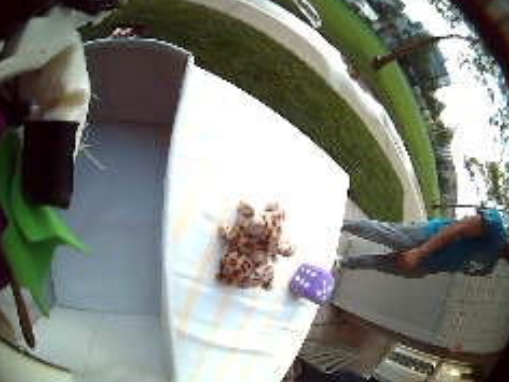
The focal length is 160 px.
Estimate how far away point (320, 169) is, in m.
0.401
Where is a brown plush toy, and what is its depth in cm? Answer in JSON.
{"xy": [255, 242], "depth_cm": 22.6}
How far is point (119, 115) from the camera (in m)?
0.197
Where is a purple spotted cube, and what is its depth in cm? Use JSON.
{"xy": [311, 283], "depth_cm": 29.1}
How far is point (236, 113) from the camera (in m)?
0.309
